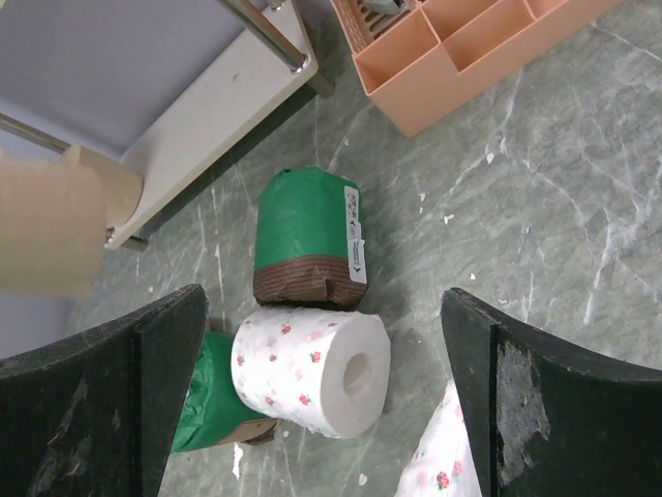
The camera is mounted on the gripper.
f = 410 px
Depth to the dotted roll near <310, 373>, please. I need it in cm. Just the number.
32.7
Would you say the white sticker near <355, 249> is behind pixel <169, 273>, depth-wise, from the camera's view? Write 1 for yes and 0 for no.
0
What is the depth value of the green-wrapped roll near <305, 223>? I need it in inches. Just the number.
15.5
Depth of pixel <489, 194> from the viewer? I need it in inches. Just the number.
15.6
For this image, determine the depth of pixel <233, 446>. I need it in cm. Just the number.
49.0
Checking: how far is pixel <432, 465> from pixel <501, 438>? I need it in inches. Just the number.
7.5
